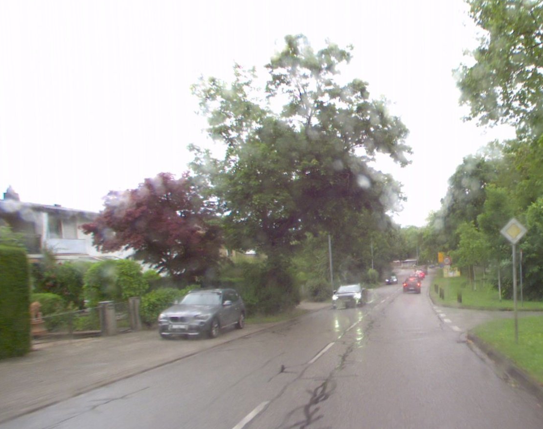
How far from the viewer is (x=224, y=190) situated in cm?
2098

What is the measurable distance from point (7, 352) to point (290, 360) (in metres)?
7.01

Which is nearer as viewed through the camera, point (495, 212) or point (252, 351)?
point (252, 351)

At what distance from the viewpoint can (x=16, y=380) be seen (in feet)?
32.3

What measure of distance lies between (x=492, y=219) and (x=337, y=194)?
1002 centimetres

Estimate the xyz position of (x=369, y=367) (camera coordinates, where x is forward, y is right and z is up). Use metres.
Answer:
(7.93, 1.71, -2.62)

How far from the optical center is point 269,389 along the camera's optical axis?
683 centimetres

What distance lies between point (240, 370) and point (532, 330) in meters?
7.03

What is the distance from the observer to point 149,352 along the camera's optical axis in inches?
511

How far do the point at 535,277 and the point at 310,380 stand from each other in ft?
80.2

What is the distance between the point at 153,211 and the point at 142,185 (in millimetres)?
1271

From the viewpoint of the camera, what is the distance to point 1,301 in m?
12.6

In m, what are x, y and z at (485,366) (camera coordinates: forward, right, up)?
(7.33, 3.64, -2.54)

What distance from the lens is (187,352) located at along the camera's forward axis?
12477mm

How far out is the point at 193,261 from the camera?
79.7 feet

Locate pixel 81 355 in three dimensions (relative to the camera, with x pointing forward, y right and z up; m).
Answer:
(13.11, -4.60, -3.57)

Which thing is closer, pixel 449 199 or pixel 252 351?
pixel 252 351

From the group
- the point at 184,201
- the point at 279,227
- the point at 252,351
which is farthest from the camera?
the point at 279,227

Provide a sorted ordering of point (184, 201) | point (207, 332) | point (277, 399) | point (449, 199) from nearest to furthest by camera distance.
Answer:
1. point (277, 399)
2. point (207, 332)
3. point (184, 201)
4. point (449, 199)

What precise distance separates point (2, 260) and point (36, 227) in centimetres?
1715

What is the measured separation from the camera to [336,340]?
1199 centimetres

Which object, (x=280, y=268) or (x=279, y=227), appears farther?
(x=279, y=227)

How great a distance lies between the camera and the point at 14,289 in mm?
13017
